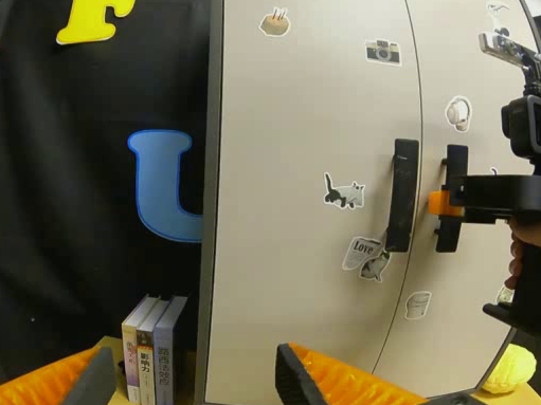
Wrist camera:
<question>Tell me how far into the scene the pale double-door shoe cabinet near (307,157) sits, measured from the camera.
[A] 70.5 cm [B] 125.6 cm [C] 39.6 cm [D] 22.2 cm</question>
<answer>C</answer>
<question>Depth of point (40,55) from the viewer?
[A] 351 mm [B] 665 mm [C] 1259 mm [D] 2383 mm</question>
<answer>B</answer>
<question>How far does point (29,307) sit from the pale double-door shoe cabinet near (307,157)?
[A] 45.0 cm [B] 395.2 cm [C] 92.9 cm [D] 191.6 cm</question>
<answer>C</answer>
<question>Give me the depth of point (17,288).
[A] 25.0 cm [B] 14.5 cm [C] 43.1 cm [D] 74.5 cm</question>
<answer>D</answer>
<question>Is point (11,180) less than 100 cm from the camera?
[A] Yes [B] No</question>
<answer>A</answer>
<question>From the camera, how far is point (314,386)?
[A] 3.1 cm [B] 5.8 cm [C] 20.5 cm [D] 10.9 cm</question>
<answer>D</answer>
